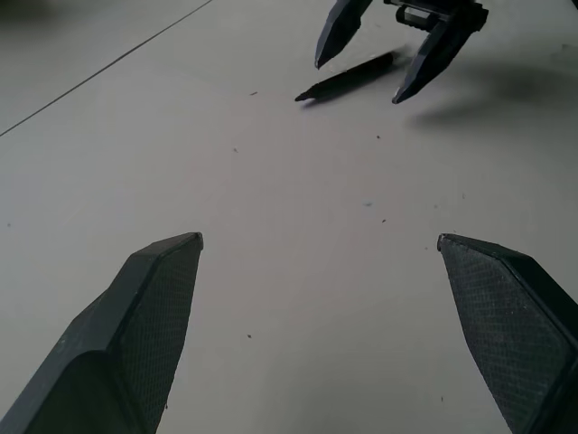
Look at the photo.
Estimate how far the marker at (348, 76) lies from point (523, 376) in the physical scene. Around 9.3 in, point to point.
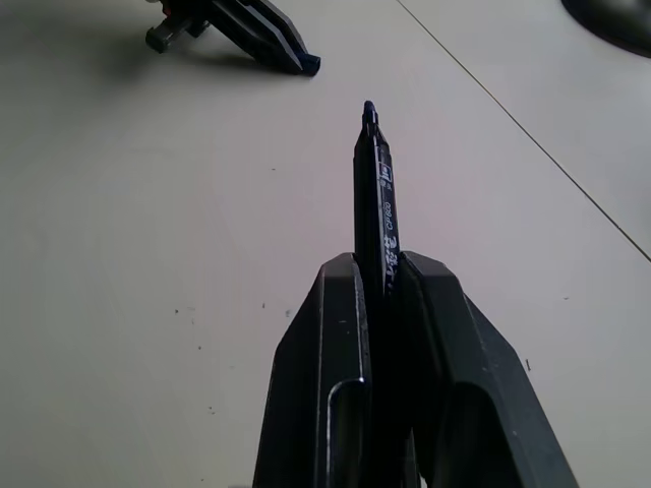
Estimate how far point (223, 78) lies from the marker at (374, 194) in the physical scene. Around 9.5 in, point to point.
